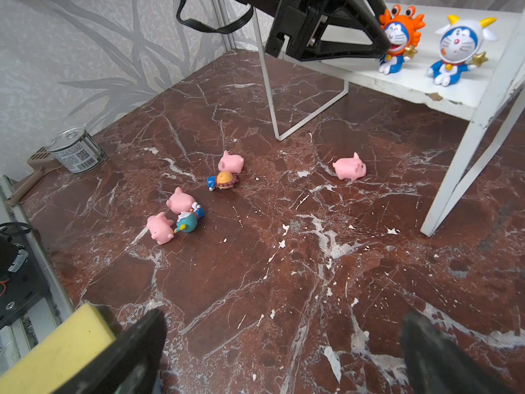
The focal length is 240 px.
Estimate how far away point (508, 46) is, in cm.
14.7
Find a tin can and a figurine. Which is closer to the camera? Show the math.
Tin can: pixel (73, 146), depth ≈ 47.2 cm
Figurine: pixel (465, 34), depth ≈ 17.7 cm
Depths: 17.7 < 47.2
Closer: figurine
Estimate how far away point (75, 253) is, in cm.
37.2
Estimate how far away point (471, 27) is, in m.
0.17
